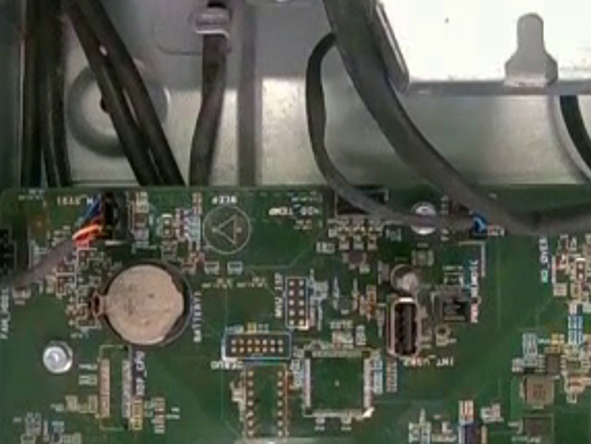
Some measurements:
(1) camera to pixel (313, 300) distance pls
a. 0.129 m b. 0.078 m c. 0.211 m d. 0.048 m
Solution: c. 0.211 m
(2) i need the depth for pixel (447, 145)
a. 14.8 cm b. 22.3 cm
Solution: b. 22.3 cm
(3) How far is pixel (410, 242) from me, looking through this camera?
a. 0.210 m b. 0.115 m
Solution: a. 0.210 m
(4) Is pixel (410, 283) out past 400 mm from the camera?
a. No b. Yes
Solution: a. No
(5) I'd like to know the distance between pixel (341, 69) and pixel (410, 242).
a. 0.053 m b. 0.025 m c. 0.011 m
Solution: a. 0.053 m
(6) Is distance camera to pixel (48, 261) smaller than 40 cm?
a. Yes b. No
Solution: a. Yes
